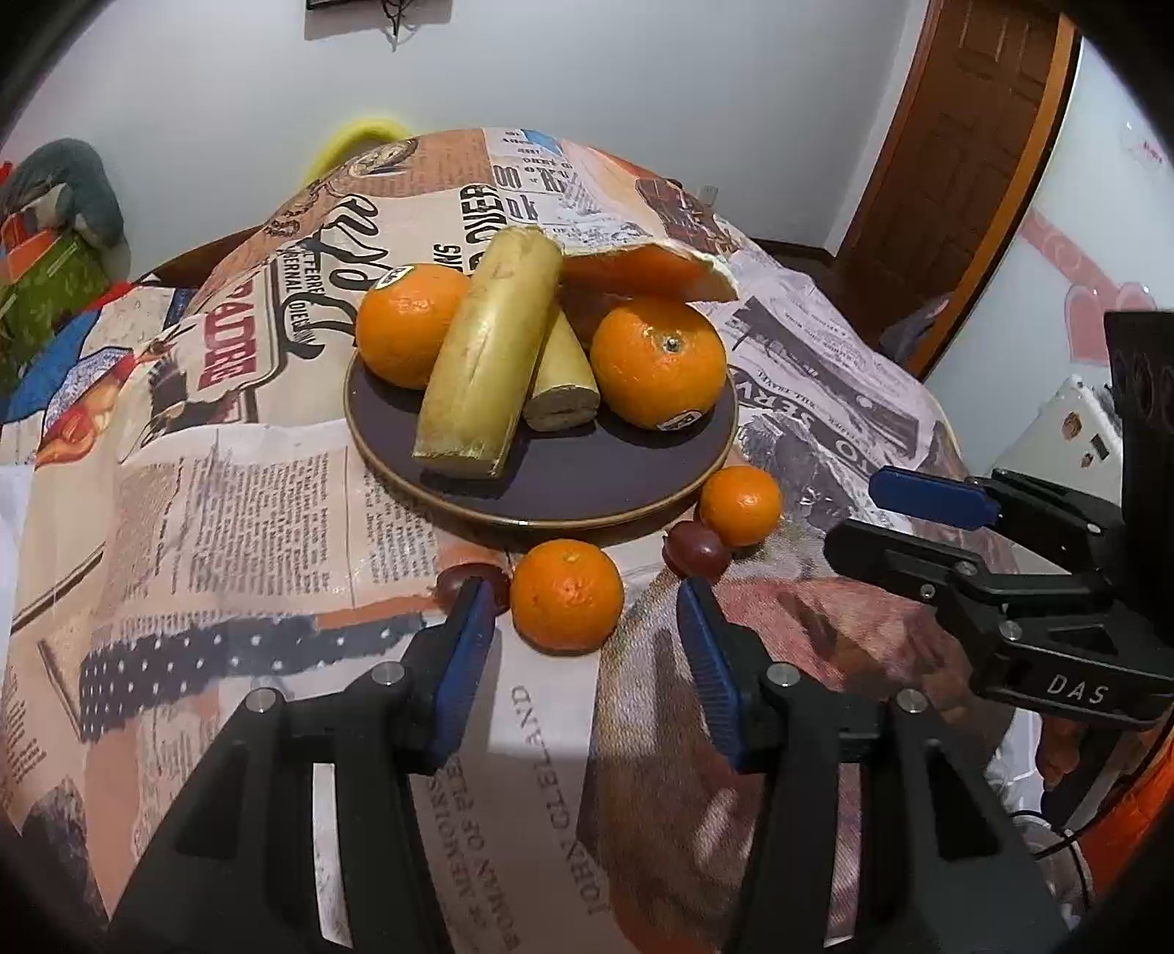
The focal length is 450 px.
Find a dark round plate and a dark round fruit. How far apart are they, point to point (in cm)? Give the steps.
Dark round plate: pixel (605, 472), depth: about 19.2 cm
Dark round fruit: pixel (695, 551), depth: about 16.0 cm
Difference in the image plane: about 4.3 cm
Depth difference = 19.2 - 16.0 = 3.2 cm
Straight-line distance = sqrt(difference in the image plane^2 + depth difference^2) = sqrt(4.3^2 + 3.2^2) = 5.4 cm
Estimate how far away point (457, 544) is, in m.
0.17
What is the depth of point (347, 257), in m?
0.31
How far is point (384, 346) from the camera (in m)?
0.17
